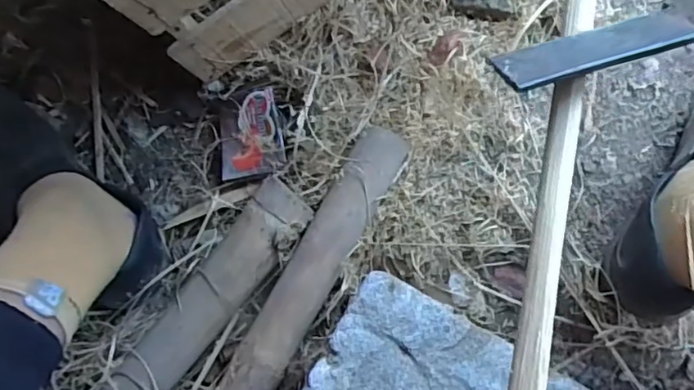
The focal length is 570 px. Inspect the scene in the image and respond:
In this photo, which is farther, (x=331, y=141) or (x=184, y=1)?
(x=331, y=141)

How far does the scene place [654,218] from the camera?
0.432 metres

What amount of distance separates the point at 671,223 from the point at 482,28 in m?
0.234

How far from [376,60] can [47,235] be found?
1.039 feet

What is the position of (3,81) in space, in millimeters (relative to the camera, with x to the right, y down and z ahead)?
(-375, -124, 638)

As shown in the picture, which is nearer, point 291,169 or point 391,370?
point 391,370

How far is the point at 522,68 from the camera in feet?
0.871

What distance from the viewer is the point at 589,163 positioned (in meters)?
0.513

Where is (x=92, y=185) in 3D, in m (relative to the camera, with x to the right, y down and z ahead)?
(-0.227, -0.009, 0.517)

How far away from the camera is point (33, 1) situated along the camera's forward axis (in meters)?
0.611

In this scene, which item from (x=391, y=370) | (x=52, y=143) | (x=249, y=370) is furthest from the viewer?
(x=52, y=143)

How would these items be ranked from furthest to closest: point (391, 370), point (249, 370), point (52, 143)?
point (52, 143), point (249, 370), point (391, 370)

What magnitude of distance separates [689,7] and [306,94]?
33.3 cm

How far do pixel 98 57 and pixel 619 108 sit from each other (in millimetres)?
511

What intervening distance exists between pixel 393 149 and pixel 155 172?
0.259 meters

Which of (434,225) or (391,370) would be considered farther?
(434,225)

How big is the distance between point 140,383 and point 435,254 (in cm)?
28.7

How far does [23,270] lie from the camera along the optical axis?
43.2 centimetres

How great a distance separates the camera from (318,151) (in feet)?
1.769

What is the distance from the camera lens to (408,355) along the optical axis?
0.423 m

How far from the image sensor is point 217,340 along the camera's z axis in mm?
535

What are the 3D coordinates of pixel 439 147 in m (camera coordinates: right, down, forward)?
(0.084, -0.043, 0.523)

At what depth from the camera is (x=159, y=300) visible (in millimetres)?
576
